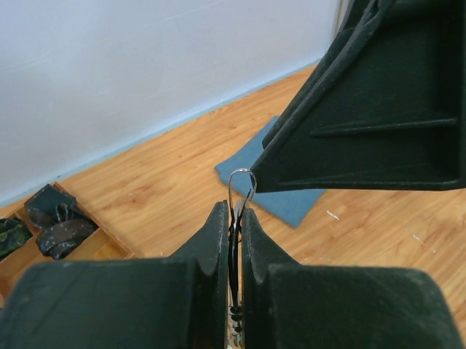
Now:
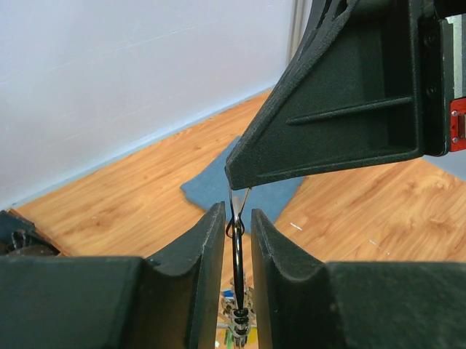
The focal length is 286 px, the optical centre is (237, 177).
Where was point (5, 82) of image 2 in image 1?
[48, 59]
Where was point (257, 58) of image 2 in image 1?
[300, 31]
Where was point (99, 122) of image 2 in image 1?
[136, 99]
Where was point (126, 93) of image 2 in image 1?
[162, 69]
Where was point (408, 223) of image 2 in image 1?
[459, 220]
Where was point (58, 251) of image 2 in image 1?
[97, 226]
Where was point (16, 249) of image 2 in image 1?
[60, 222]
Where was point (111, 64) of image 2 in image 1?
[147, 39]
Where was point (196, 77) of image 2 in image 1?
[234, 52]
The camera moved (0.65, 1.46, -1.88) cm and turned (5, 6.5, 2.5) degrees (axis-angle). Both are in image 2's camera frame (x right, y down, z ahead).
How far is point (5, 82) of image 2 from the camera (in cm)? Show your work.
Same point in image 1: (48, 59)
Lens distortion: small
Corrected for the turn = (48, 59) rotated by (-5, -6.5, -2.5) degrees = (0, 88)
Shift in y = 88 - 82 = 6 px, too small to triangulate
Depth by eye ≈ 50.1 cm
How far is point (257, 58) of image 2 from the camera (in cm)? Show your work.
Same point in image 1: (300, 31)
Lens distortion: small
Corrected for the turn = (300, 31) rotated by (-5, -6.5, -2.5) degrees = (259, 62)
Shift in y = 62 - 58 = 4 px, too small to triangulate
Depth by eye ≈ 84.2 cm
